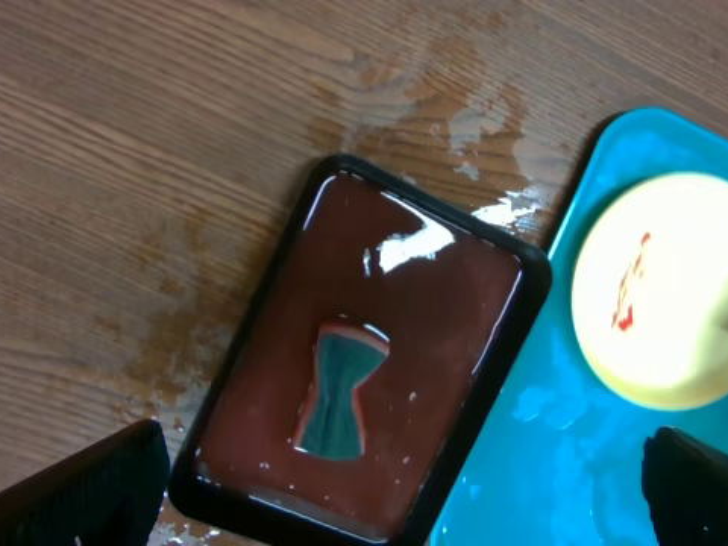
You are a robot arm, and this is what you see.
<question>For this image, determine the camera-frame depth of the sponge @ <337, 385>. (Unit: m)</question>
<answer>The camera sees the sponge @ <337, 385> at a depth of 0.37 m.</answer>
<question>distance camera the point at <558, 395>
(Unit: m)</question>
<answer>The point at <558, 395> lies at roughly 0.39 m from the camera.</answer>
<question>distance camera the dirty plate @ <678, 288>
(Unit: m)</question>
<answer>The distance between the lens and the dirty plate @ <678, 288> is 0.38 m.</answer>
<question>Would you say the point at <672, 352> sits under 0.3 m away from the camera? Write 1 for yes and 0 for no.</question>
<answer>0</answer>
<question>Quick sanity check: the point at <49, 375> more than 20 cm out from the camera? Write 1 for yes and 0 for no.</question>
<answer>1</answer>
